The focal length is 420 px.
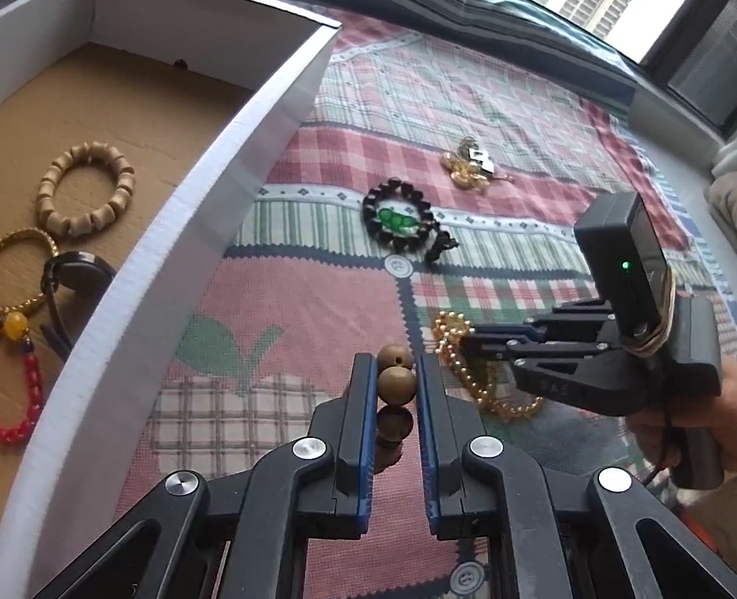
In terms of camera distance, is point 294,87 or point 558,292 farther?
point 558,292

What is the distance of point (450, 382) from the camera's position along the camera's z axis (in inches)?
11.72

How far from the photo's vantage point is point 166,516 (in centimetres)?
6.1

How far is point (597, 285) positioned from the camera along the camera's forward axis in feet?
0.61

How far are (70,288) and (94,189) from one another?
3.94 inches

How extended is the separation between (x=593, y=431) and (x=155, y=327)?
0.33m

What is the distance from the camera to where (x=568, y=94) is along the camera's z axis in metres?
0.73

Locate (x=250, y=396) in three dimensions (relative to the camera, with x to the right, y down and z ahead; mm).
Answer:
(-71, 59, 241)

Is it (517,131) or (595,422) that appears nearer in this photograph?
(595,422)

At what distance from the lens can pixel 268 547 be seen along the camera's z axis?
0.185ft

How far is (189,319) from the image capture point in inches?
9.91

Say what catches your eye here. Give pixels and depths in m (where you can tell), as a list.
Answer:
- white box (233, 191)
- brown wooden bead bracelet (396, 386)
- red bead bracelet (7, 380)
- tan wooden bracelet (87, 191)
- green charm (399, 218): 0.361 m
- gold bangle (13, 272)

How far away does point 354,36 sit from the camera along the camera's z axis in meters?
0.55

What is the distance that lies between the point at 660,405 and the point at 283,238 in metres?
0.28

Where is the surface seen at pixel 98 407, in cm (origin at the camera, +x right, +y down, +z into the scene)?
(-10.1, 4.2, 13.0)

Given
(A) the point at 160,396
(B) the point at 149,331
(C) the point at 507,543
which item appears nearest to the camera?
(C) the point at 507,543

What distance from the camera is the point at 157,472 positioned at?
0.20 meters

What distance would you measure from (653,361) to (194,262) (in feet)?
0.81
